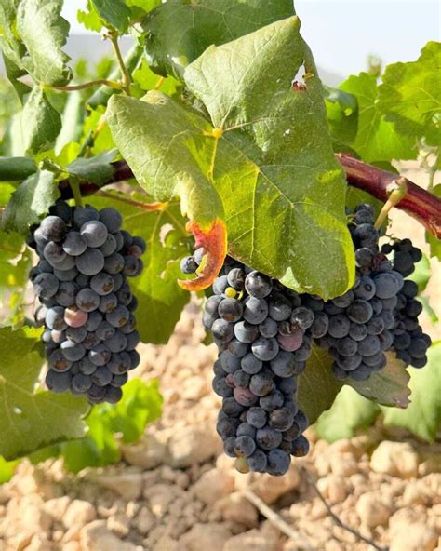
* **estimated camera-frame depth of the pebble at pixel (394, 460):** 114.1 centimeters
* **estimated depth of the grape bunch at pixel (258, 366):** 81.6 centimeters
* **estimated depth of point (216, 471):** 115.0 centimeters
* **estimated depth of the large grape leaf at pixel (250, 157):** 78.5 centimeters
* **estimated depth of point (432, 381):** 116.0 centimeters
